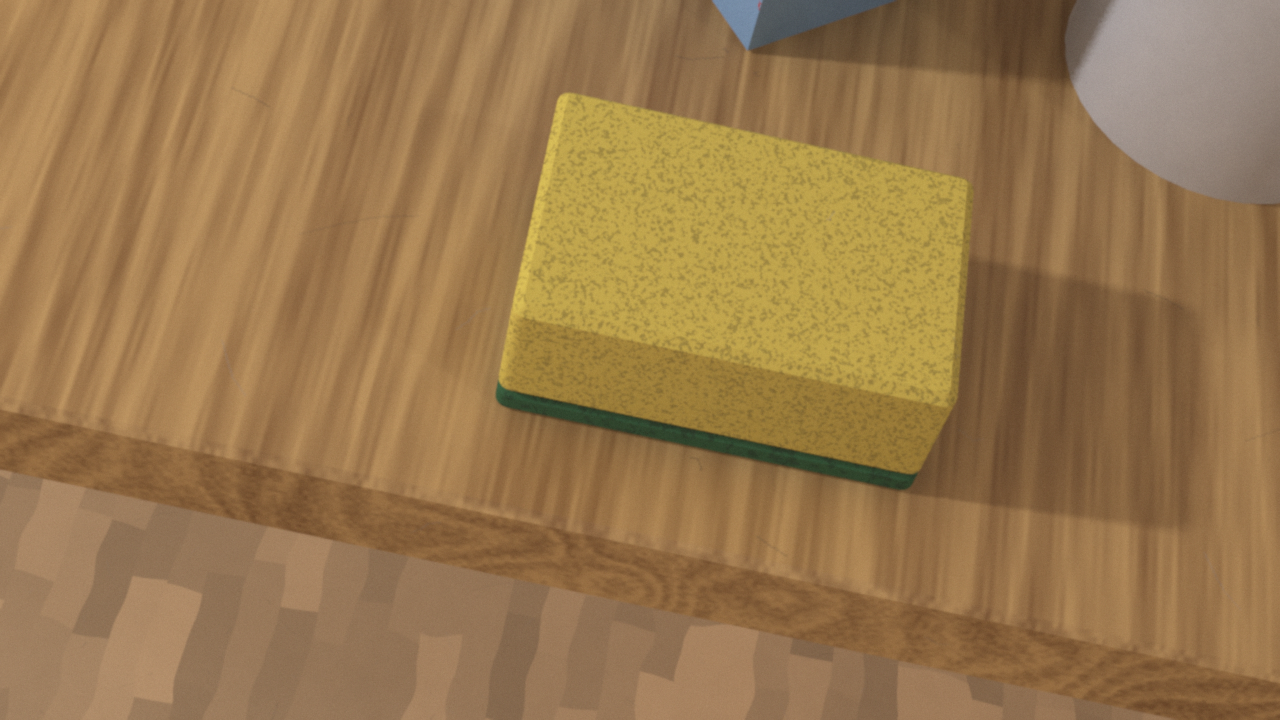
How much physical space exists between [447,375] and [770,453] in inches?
2.79

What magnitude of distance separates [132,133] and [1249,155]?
0.26 meters

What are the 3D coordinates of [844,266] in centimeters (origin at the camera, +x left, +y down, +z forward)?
(-4.2, -1.9, 45.4)

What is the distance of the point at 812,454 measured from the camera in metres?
0.47

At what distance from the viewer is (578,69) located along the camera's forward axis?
52.0cm

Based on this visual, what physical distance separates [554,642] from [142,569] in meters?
0.21

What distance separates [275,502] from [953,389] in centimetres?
14.4

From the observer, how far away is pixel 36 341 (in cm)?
45.8

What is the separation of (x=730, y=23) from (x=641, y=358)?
12.4 centimetres

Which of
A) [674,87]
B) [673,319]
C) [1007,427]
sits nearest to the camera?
[673,319]

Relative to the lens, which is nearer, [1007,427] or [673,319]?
[673,319]

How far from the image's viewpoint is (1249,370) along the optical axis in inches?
19.81

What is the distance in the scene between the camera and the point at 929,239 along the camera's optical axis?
461 millimetres

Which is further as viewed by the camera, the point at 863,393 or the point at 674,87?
the point at 674,87

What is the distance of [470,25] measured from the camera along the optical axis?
1.714 feet

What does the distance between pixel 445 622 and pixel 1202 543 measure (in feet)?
2.19

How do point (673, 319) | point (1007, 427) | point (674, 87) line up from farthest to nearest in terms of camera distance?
point (674, 87), point (1007, 427), point (673, 319)

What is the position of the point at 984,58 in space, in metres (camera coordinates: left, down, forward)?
(-0.085, -0.075, 0.542)

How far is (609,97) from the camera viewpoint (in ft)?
1.70

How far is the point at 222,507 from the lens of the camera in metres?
0.47

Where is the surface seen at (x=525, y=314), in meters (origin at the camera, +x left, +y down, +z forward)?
(0.023, -0.009, 0.437)

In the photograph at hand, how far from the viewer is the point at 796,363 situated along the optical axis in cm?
43.9
